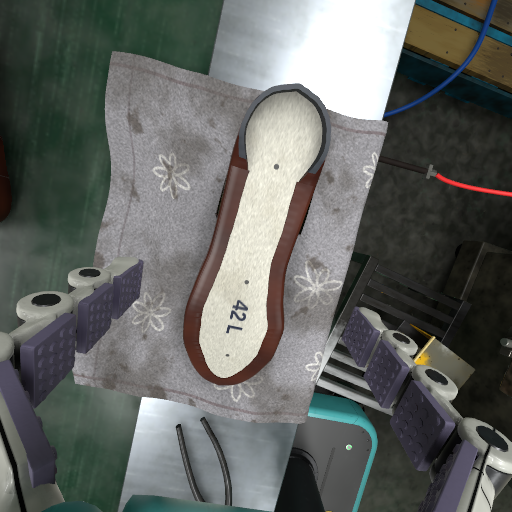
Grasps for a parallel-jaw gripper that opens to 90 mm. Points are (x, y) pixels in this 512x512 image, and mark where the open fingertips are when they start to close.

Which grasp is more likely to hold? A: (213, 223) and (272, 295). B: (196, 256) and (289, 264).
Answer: B

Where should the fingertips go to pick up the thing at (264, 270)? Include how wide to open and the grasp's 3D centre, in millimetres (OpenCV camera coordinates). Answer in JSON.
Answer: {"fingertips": [[194, 268], [286, 281]], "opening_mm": 90, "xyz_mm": [-14, 19, 257]}

